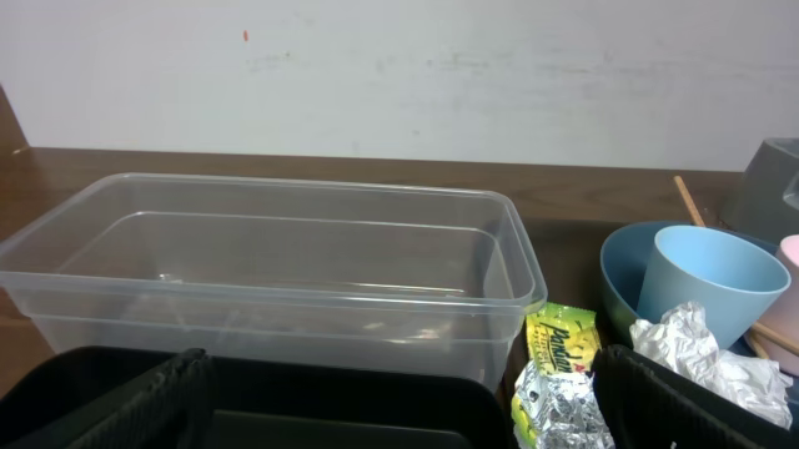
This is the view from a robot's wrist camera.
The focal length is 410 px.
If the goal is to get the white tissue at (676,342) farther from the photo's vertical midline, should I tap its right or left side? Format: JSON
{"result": "left"}

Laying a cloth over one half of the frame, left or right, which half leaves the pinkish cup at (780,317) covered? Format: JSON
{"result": "right"}

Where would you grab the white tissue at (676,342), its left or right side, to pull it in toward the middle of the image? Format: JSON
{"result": "left"}

